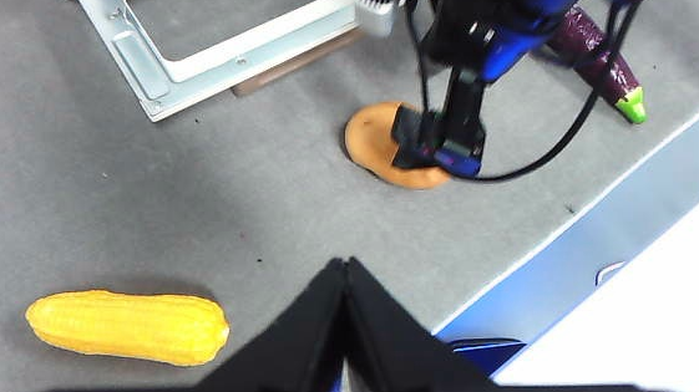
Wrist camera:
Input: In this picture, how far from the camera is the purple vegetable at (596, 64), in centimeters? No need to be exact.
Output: I'd estimate 54 cm.
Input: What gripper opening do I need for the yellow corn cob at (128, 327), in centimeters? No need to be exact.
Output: Best guess: 4 cm.
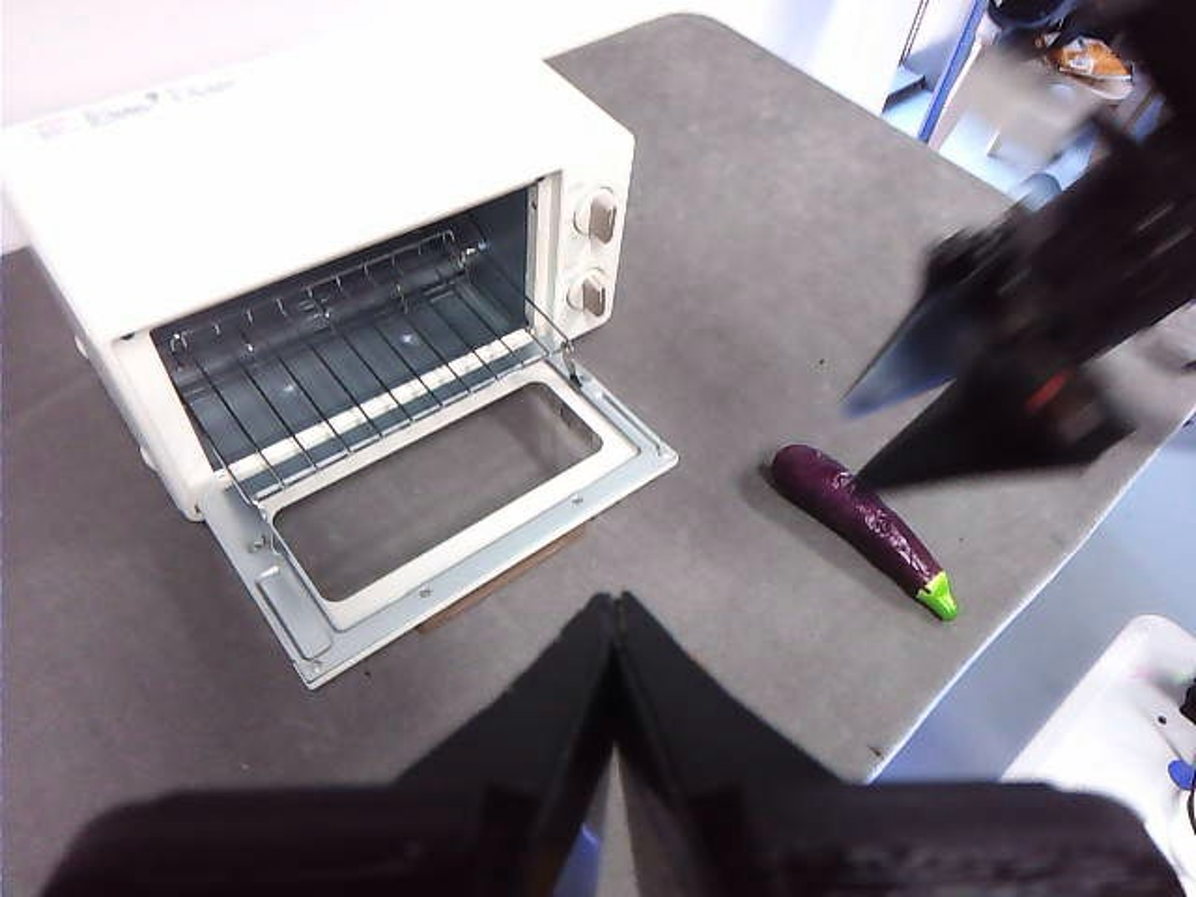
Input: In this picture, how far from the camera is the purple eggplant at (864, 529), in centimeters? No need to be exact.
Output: I'd estimate 63 cm.
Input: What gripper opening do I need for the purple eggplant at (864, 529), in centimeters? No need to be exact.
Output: Best guess: 4 cm.
